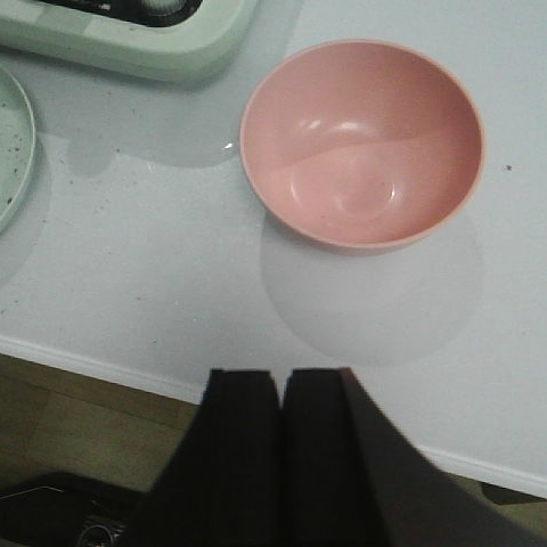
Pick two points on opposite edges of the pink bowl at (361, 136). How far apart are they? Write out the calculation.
Real size ≈ 13.3 cm
Opposite edges: (241, 144), (482, 144)
Size in pixels = 482 − 241 = 241 px
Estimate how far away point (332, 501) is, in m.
0.076
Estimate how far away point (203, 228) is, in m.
0.358
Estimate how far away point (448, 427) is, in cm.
31.1
